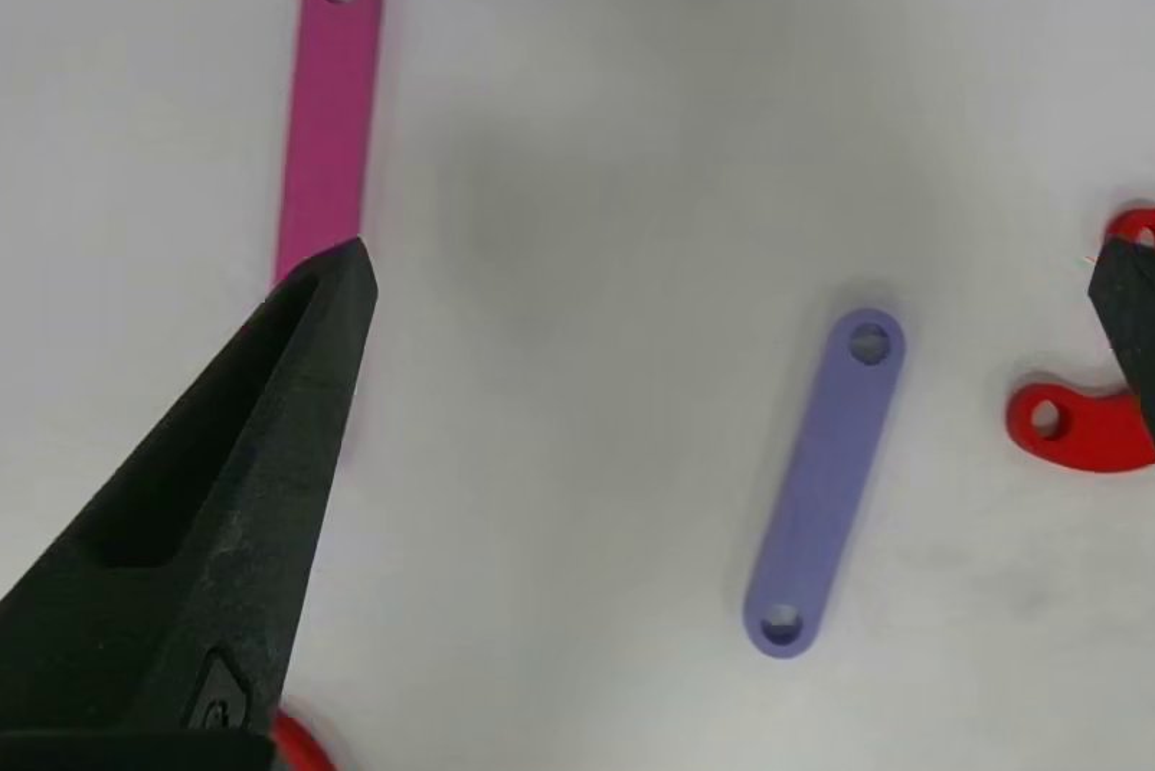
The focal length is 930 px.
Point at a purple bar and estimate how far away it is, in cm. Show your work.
Location: (861, 355)
Edges: (769, 655), (878, 310)
Apparent size = √((878 - 769)² + (655 - 310)²) = 362 px
Physical size ≈ 8.9 cm
Depth = focal length × physical size / apparent size = 930 × 8.9 / 362 = 22.9 cm
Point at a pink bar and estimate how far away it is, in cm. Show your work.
Location: (337, 20)
Edges: (290, 114), (369, 122)
Apparent size = √((369 - 290)² + (122 - 114)²) = 79 px
Physical size ≈ 1.9 cm
Depth = focal length × physical size / apparent size = 930 × 1.9 / 79 = 22.4 cm
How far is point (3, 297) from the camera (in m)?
0.232
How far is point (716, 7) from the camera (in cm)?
23.6
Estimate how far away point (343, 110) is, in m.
0.227
